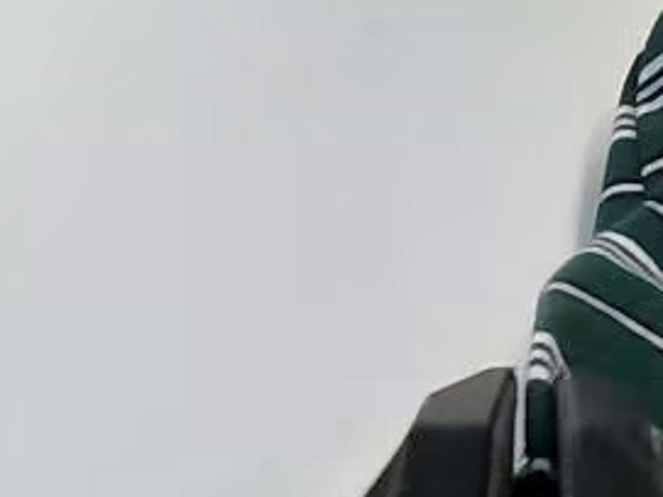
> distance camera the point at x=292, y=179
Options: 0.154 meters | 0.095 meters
0.154 meters
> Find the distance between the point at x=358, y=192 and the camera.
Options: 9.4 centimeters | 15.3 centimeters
15.3 centimeters
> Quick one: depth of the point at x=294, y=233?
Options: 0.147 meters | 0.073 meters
0.147 meters
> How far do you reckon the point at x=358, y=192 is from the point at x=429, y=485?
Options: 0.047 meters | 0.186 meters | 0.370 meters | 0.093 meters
0.093 meters
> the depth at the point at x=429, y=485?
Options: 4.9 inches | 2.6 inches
2.6 inches
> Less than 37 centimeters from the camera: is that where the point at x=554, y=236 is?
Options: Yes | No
Yes
